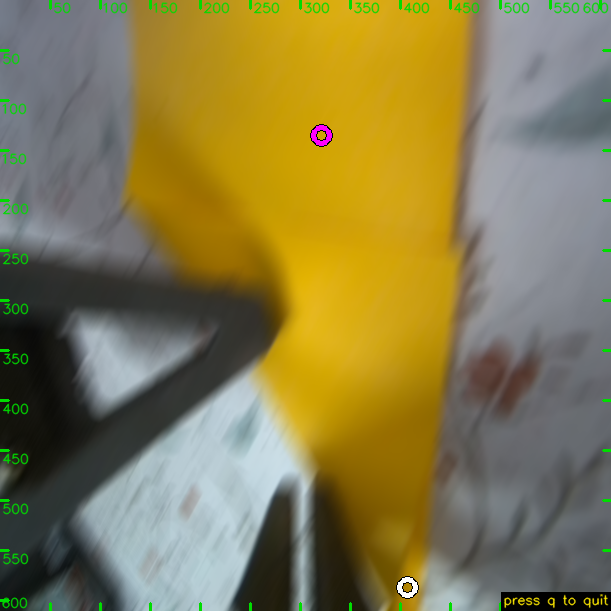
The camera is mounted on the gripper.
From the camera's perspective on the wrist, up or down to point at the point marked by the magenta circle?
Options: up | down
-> up
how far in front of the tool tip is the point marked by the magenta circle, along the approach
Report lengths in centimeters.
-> 1.8cm.
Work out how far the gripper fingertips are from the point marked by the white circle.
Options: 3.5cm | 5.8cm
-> 3.5cm
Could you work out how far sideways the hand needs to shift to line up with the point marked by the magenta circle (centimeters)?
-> 0.5cm right.
